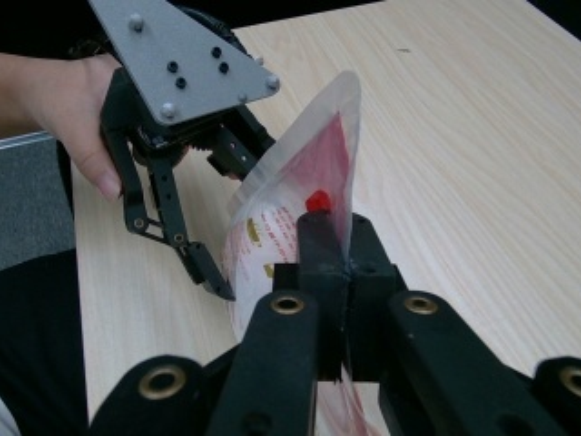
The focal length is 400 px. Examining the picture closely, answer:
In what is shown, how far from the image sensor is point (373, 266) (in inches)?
3.16

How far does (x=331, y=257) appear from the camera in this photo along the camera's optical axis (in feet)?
0.280

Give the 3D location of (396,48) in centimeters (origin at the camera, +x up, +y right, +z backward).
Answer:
(20.1, 12.6, -46.3)

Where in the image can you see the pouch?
[311, 164]

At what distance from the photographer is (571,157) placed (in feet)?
1.209

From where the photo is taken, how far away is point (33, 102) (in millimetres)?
247

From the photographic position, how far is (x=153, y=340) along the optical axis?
0.898 feet

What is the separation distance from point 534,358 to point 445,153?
0.190 metres

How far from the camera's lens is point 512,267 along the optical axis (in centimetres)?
30.5

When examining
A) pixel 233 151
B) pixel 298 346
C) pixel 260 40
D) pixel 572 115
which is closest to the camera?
pixel 298 346

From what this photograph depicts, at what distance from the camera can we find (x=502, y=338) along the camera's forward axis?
10.79 inches

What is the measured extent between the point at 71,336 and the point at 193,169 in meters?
0.181

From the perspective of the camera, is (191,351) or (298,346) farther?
(191,351)

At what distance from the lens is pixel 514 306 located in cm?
28.7

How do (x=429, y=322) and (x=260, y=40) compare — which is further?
(x=260, y=40)

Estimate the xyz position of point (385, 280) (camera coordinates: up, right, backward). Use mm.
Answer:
(-12, 19, -77)

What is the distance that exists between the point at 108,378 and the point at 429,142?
333 mm

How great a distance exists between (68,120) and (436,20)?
0.454 m
